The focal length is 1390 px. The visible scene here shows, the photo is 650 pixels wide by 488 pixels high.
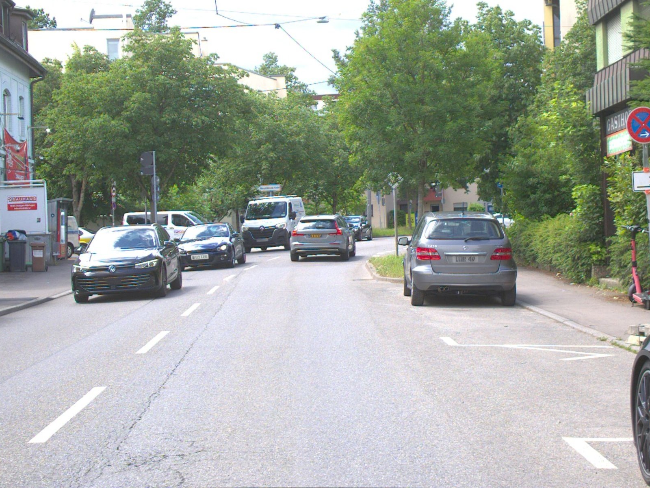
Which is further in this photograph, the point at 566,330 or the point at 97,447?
the point at 566,330

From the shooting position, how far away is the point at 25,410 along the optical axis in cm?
1094

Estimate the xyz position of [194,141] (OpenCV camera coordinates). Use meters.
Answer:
(-5.30, -4.11, 56.34)

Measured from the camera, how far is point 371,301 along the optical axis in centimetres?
2345

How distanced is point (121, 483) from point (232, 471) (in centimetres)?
65

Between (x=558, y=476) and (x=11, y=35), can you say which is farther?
(x=11, y=35)

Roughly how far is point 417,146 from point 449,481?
88.8ft

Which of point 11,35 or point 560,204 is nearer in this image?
point 560,204

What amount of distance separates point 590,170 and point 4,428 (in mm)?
19358

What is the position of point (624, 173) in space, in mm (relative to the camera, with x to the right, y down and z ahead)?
(5078, -1187, 23685)

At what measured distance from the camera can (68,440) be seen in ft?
30.6

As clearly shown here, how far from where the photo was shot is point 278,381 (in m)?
12.5

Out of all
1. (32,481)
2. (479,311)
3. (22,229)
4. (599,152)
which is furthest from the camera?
(22,229)

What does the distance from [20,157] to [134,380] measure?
3808cm

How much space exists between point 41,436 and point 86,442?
432mm

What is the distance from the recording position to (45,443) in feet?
29.9

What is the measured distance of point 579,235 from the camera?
27.8m

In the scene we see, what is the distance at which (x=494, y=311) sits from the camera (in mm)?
21519

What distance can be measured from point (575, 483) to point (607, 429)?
2104 millimetres

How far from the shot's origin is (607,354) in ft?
49.5

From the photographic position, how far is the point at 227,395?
11.5m

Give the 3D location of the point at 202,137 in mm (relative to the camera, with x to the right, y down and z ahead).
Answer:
(-5222, -4503, 59321)

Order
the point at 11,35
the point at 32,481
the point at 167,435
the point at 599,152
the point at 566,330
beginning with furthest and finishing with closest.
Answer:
the point at 11,35 → the point at 599,152 → the point at 566,330 → the point at 167,435 → the point at 32,481
